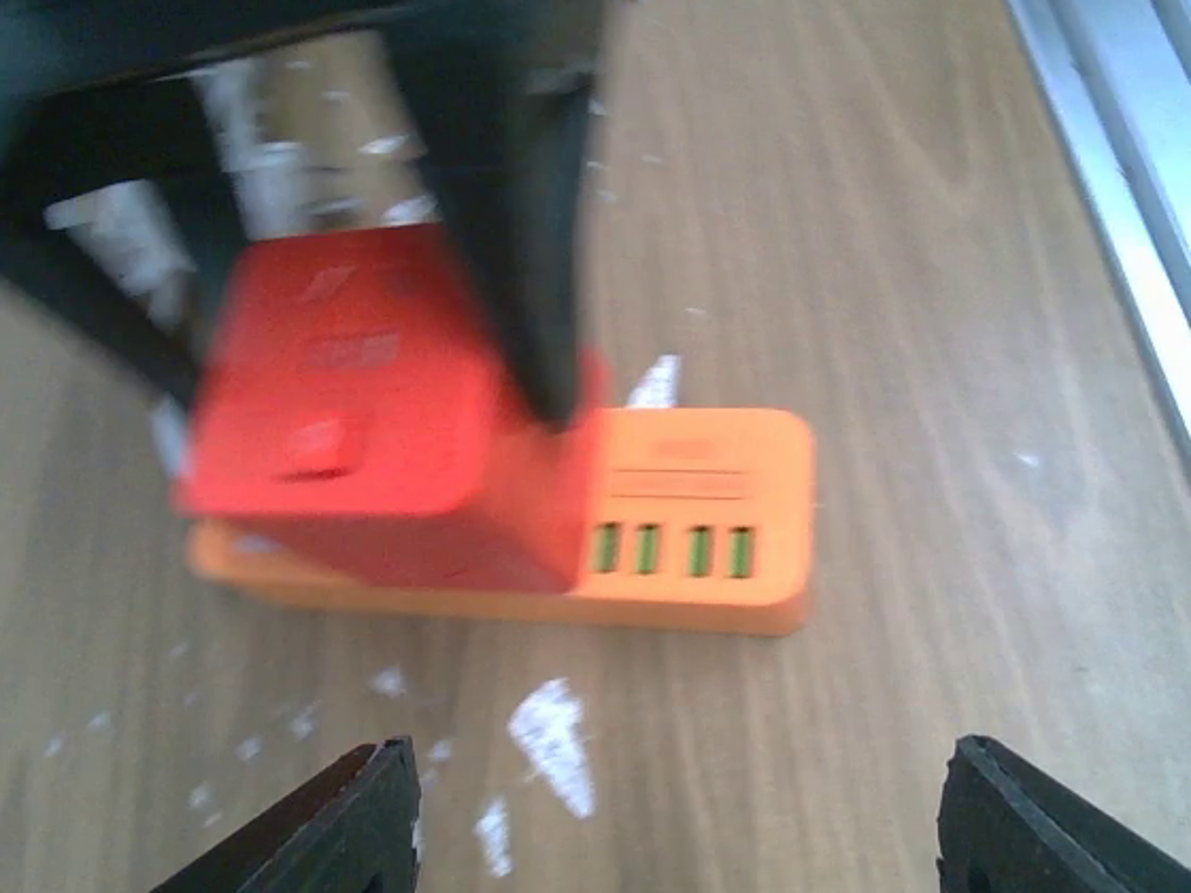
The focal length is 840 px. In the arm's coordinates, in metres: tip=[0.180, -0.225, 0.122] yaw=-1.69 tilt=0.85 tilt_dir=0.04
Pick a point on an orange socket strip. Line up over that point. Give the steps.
Orange socket strip: at (702, 504)
Where the gripper would land: (756, 813)
Gap right in the picture ~ -0.007 m
Gap up in the picture ~ 0.068 m
Picture right, in the arm's axes = (cos(yaw), sin(yaw)) = (cos(-1.69), sin(-1.69)) = (-0.119, -0.993)
Picture up, in the arm's axes = (-sin(yaw), cos(yaw)) = (0.993, -0.119)
Move = gap right * picture right + gap up * picture up = -0.007 * (-0.119, -0.993) + 0.068 * (0.993, -0.119) = (0.068, -0.001) m
Target = tip + move = (0.180, -0.225) + (0.068, -0.001) = (0.248, -0.226) m
Distance to move = sqrt(0.068**2 + (-0.001)**2) = 0.068 m
Lined up to begin with (within 0.02 m)? 0.068 >= 0.02, so no
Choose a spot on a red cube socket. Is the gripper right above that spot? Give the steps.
Red cube socket: at (366, 436)
Where the gripper would land: (756, 813)
Gap right in the picture ~ -0.058 m
Gap up in the picture ~ 0.061 m
Picture right, in the arm's axes = (cos(yaw), sin(yaw)) = (cos(-1.69), sin(-1.69)) = (-0.119, -0.993)
Picture up, in the arm's axes = (-sin(yaw), cos(yaw)) = (0.993, -0.119)
Move = gap right * picture right + gap up * picture up = -0.058 * (-0.119, -0.993) + 0.061 * (0.993, -0.119) = (0.067, 0.050) m
Target = tip + move = (0.180, -0.225) + (0.067, 0.050) = (0.247, -0.175) m
Distance to move = sqrt(0.067**2 + 0.050**2) = 0.084 m
Lined up (within 0.02 m)? 0.084 >= 0.02, so no
